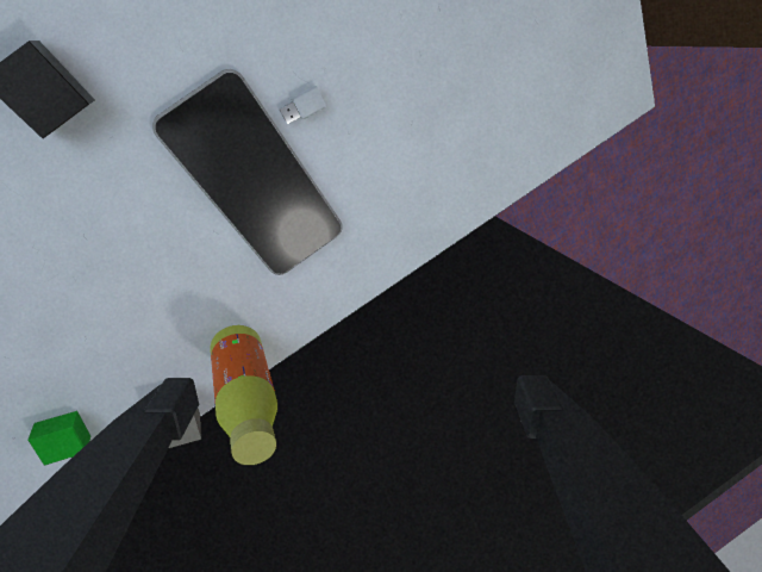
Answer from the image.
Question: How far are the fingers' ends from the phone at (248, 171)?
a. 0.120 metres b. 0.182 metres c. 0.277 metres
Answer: c

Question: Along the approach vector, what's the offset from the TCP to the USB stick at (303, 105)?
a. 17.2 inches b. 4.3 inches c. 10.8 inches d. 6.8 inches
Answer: c

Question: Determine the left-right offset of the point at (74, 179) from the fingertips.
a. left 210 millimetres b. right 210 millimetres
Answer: a

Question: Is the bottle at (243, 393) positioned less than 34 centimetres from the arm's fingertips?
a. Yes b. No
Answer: a

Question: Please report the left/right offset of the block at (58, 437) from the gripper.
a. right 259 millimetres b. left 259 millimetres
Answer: b

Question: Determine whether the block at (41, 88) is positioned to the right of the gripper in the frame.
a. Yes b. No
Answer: b

